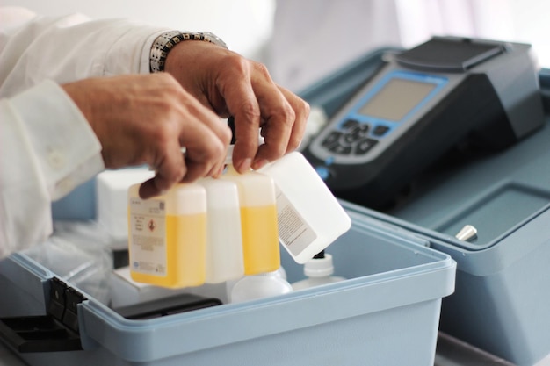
By my estimate, the small white bottle near (x=305, y=208) is 95.6 cm from the camera.
The depth of the yellow liquid bottle near (x=256, y=220) is 91.3 cm.
The gray analyzer device sits 117.9 cm from the camera.
Of the point at (x=111, y=211) and the wristwatch, the one farther from the camera is the point at (x=111, y=211).
The photo places the point at (x=503, y=148) at a depth of 120.4 cm.
By my estimate, the point at (x=539, y=107) is 121.7 cm from the camera.
